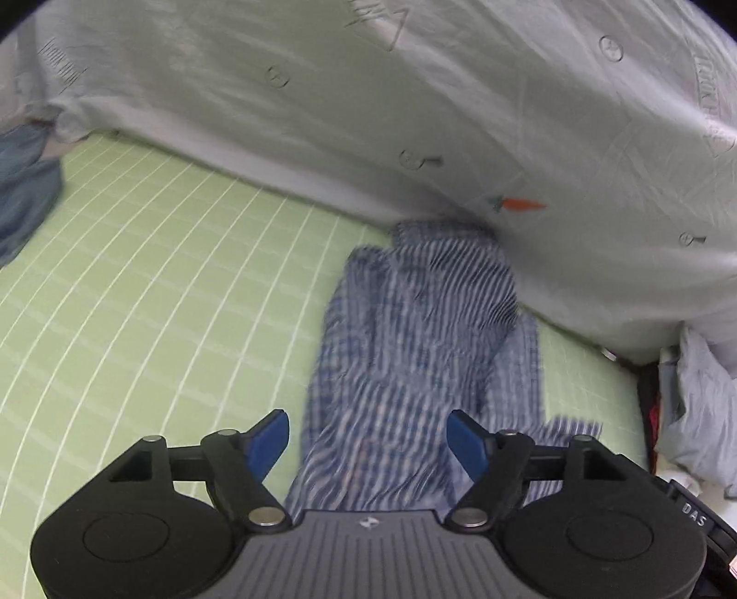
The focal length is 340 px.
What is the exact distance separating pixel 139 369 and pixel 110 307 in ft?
0.241

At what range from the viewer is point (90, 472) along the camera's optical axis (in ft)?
0.576

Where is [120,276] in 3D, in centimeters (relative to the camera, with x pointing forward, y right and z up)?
(27.0, -24.4, 5.2)

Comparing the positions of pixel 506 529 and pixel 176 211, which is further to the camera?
pixel 176 211

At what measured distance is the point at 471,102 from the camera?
0.271 m

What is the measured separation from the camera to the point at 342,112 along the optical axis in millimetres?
327

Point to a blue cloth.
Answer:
(23, 194)

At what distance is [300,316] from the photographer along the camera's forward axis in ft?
1.097

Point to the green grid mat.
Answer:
(161, 277)

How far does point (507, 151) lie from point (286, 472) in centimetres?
37.4

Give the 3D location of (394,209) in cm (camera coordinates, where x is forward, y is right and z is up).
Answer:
(43.8, 3.7, 16.0)

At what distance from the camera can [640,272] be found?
1.215ft

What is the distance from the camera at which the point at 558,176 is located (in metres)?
0.310

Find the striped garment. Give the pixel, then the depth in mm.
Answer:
[415,350], 296 mm

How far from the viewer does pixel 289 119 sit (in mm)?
350

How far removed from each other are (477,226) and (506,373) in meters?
0.205

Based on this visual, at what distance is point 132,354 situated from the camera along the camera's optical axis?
0.240m

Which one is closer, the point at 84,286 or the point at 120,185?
the point at 84,286

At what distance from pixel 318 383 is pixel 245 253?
172 millimetres

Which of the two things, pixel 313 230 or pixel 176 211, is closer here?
pixel 176 211
